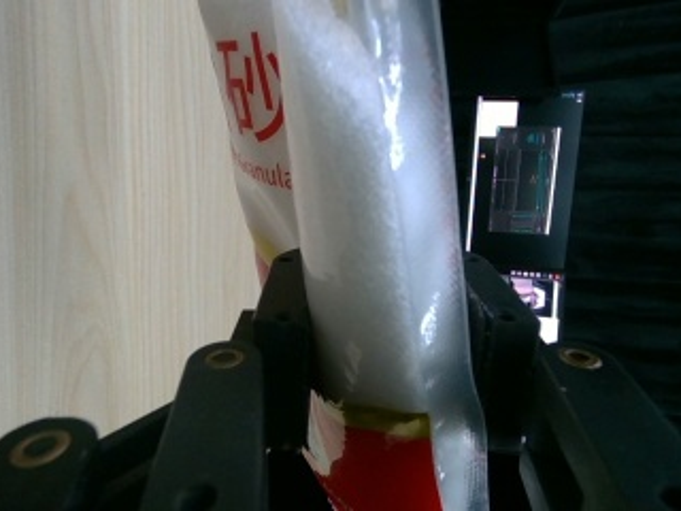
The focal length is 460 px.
does the camera sit more than 340 millimetres from the spot at (26, 139)
Yes or no?
Answer: no
How far does the spot at (537, 165) lie from the point of view of this shot?
Answer: 1439 millimetres
60 millimetres — is the spot at (454, 365) closer than that to the camera? Yes or no?
Answer: no
Need to know the nearer one: the spot at (1, 207) or the spot at (126, 203).
Answer: the spot at (1, 207)
